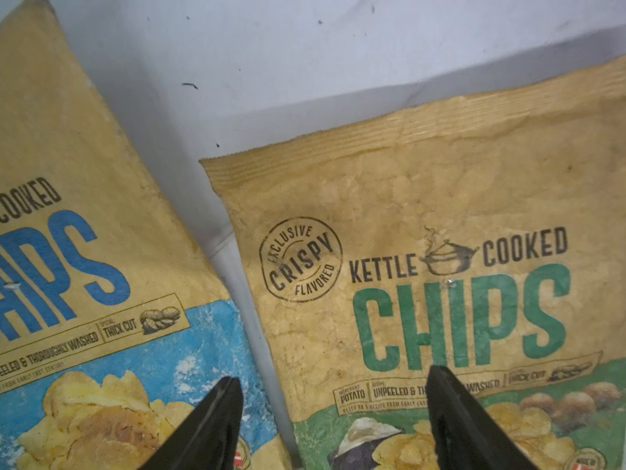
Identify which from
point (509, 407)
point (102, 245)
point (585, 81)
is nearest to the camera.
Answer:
point (585, 81)

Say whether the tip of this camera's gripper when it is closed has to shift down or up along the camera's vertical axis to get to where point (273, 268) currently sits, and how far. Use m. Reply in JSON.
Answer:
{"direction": "up", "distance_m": 0.034}

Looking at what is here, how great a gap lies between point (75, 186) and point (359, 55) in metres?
0.138

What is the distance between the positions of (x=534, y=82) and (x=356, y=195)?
0.089m

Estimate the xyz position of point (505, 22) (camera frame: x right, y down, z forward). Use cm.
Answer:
(8.1, -8.4, 11.0)

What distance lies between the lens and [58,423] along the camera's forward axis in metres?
0.166

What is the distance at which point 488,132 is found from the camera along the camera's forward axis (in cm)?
11.3

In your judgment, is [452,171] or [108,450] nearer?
[452,171]

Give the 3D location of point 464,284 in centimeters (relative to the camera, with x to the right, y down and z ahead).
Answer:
(7.7, 2.3, 13.3)

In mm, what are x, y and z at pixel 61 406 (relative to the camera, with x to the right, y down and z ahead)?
(-155, 99, 163)

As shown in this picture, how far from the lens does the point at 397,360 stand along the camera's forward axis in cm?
15.2

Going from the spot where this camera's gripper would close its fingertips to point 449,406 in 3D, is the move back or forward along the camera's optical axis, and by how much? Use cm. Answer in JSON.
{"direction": "back", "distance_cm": 2.2}

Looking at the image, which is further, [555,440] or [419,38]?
[555,440]

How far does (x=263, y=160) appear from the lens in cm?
12.1

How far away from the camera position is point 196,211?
0.140m

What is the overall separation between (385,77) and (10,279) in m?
0.210

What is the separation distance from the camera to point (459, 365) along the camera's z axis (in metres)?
0.149

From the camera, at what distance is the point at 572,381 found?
14.7 cm

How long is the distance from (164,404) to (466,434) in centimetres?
16.9

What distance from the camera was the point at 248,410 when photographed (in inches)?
6.15

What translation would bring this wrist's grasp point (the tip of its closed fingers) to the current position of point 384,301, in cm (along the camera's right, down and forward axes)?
(3.8, -1.7, 4.7)

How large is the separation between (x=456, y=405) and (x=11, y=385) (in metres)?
0.239

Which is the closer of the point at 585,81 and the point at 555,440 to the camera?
the point at 585,81

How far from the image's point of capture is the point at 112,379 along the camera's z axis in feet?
0.520

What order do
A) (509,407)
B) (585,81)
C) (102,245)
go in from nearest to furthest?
1. (585,81)
2. (102,245)
3. (509,407)

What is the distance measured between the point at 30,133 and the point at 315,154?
0.118 meters

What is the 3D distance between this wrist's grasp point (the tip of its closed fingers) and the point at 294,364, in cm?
6.2
